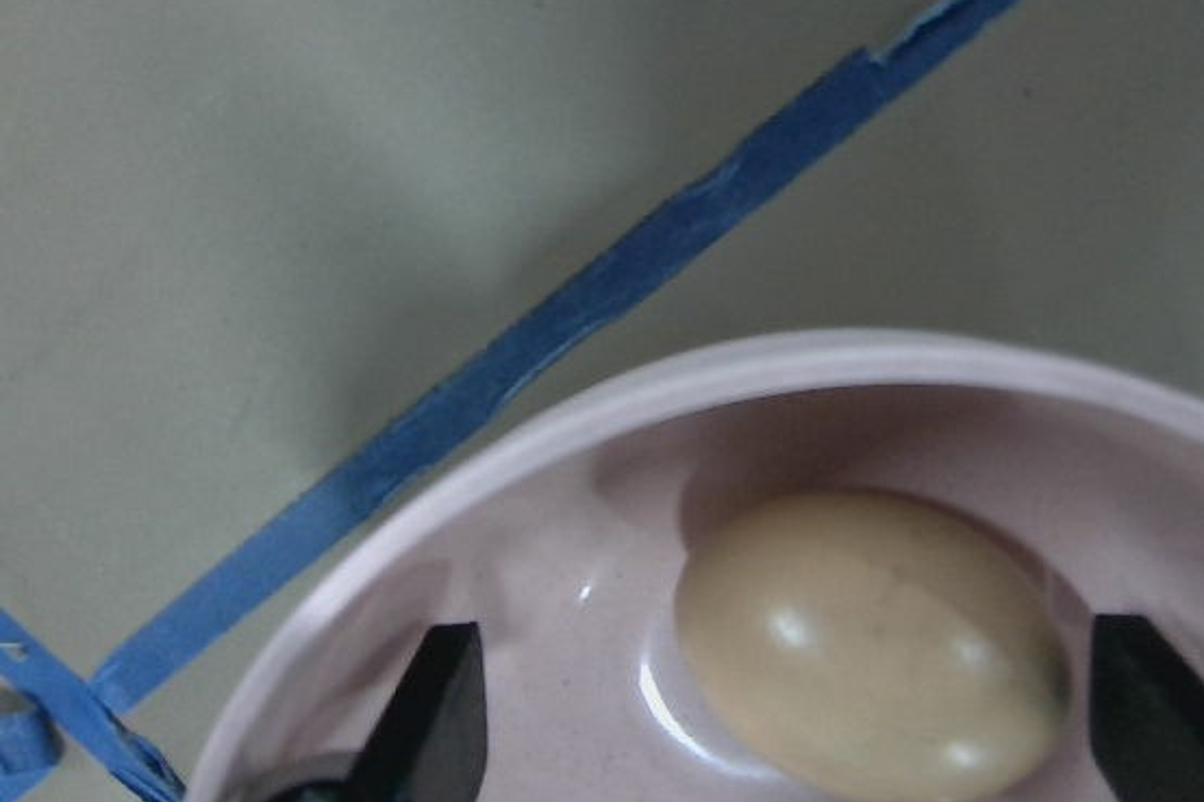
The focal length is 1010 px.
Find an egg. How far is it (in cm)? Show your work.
Pixel: (861, 631)
Edges: (681, 647), (1061, 647)
Apparent size = 1061 − 681 = 380 px
Real size ≈ 5.7 cm
Depth = focal length × real size ÷ apparent size = 1010 × 5.7 ÷ 380 = 15.2 cm
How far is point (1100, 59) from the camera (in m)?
0.157
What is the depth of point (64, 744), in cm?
17.5
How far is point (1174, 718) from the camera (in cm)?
11.9
